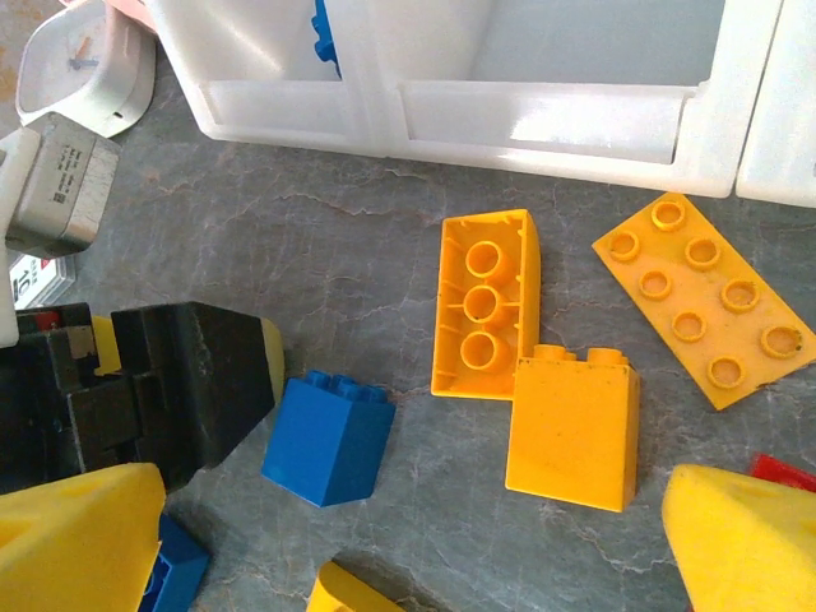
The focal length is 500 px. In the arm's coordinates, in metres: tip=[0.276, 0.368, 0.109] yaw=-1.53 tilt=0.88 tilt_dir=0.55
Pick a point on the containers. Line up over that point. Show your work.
Containers: at (548, 121)
Spot straight below the gripper: (520, 474)
Gap right in the image ≈ 0.019 m
Gap up in the image ≈ 0.103 m
Image right, in the arm's axes = (cos(yaw), sin(yaw)) = (cos(-1.53), sin(-1.53)) = (0.041, -0.999)
Image up, in the arm's axes = (-sin(yaw), cos(yaw)) = (0.999, 0.041)
Move = gap right × image right + gap up × image up = 0.019 × (0.041, -0.999) + 0.103 × (0.999, 0.041) = (0.104, -0.015) m
Target = tip + move = (0.276, 0.368) + (0.104, -0.015) = (0.380, 0.353) m
Length of the move = √(0.104² + (-0.015)²) = 0.105 m
Lined up already (within 0.02 m)? 0.105 ≥ 0.02, so no
